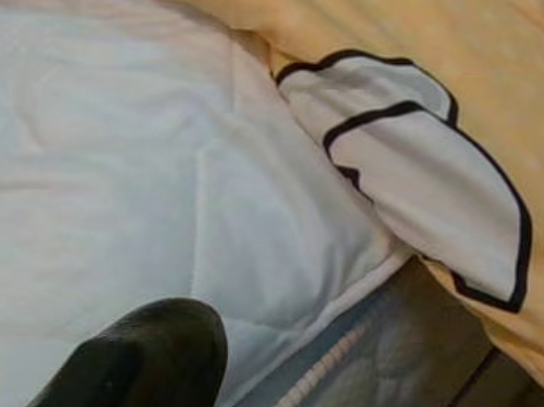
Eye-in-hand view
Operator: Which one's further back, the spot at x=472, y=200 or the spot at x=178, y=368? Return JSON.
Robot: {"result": "spot at x=472, y=200"}
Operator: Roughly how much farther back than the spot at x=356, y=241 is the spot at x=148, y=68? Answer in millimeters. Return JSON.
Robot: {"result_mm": 55}
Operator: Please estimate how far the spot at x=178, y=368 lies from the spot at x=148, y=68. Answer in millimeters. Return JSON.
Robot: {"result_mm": 324}
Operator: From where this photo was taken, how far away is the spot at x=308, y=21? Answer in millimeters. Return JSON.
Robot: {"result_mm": 362}
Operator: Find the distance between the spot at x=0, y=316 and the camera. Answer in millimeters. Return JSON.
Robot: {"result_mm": 287}
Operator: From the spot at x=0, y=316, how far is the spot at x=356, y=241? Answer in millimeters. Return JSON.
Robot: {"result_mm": 167}
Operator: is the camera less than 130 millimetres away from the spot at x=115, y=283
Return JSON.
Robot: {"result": false}
